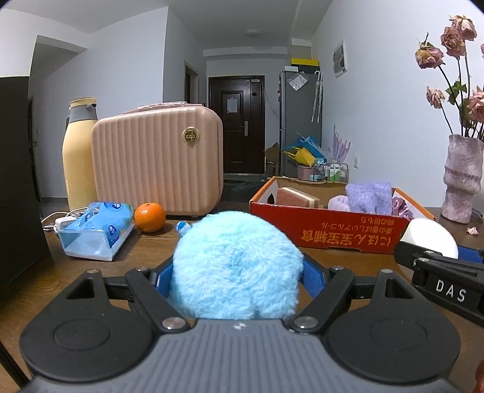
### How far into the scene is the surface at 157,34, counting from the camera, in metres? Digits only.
2.14

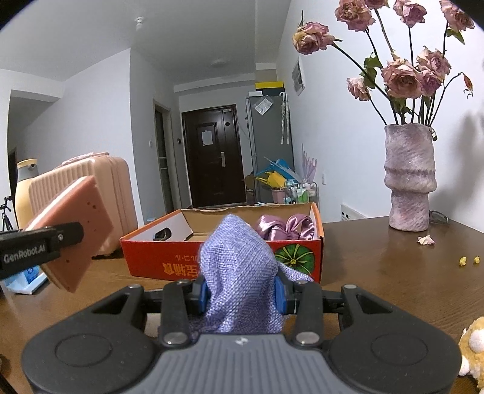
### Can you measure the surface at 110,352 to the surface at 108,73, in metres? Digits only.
3.41

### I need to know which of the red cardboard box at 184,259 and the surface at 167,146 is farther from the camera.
surface at 167,146

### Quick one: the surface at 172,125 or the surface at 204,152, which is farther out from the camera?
surface at 204,152

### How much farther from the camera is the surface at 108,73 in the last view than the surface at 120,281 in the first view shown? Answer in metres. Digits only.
2.07

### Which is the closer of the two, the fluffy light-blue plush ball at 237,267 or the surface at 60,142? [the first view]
fluffy light-blue plush ball at 237,267

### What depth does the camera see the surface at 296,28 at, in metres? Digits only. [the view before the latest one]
2.59

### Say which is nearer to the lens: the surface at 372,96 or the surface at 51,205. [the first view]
surface at 372,96

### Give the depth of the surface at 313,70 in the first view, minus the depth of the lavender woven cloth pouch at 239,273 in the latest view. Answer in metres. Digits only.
2.51

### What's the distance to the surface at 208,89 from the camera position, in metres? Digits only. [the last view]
4.17

